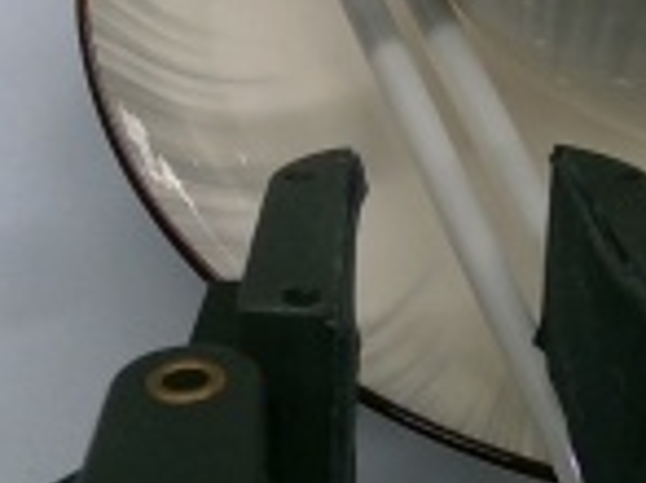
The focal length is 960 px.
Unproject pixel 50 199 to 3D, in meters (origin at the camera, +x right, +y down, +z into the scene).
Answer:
(-0.046, -0.007, 0.165)

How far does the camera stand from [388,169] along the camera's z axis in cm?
15.2

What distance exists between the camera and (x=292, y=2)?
6.62 inches

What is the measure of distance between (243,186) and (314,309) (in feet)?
0.237

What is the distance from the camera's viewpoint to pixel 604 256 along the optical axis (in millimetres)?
81

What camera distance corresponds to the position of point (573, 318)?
0.290 ft

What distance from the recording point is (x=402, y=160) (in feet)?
0.503

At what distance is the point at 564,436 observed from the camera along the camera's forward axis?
0.301 feet

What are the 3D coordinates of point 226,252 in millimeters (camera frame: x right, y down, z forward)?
(-12, 1, 121)

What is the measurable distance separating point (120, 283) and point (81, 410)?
0.070 feet

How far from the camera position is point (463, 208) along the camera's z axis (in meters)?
0.105

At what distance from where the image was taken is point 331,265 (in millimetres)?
81

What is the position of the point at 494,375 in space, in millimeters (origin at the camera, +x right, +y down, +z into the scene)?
(19, 15, 107)

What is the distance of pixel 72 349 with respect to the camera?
0.152 meters

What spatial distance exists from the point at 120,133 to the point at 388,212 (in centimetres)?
4.1
